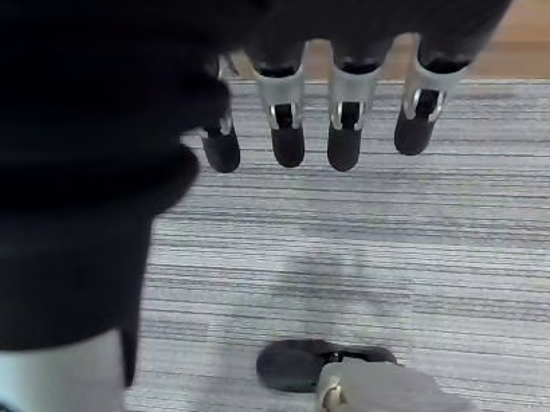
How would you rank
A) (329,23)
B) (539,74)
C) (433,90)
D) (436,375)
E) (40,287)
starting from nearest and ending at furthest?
(40,287)
(329,23)
(433,90)
(436,375)
(539,74)

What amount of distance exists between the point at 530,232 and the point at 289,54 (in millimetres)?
580

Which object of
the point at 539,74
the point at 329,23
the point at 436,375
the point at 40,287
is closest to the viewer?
the point at 40,287

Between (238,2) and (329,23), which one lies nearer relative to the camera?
(238,2)

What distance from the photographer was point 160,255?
2.114ft

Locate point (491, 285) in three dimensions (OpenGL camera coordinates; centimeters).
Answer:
(29.0, -10.6, -55.5)

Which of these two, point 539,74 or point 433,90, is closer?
point 433,90

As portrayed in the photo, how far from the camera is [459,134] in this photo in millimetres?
618

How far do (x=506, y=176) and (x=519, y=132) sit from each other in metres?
0.07

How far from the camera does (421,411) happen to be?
0.22m

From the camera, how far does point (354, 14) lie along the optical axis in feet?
0.27

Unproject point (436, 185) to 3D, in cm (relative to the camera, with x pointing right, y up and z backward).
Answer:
(23.2, 2.9, -60.3)

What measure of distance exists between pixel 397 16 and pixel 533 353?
1.898ft

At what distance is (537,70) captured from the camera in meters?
0.60

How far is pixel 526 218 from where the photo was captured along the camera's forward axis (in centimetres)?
57.4

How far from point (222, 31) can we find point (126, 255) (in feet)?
0.12

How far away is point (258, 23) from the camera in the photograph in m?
0.07

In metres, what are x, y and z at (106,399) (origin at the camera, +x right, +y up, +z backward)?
(-0.031, -0.036, -0.078)

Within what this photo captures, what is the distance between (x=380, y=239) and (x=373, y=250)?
18mm

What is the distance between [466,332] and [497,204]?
7.18 inches

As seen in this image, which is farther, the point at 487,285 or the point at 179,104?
the point at 487,285

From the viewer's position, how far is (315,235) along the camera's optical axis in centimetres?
60.2

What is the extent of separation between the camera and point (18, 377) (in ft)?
0.20
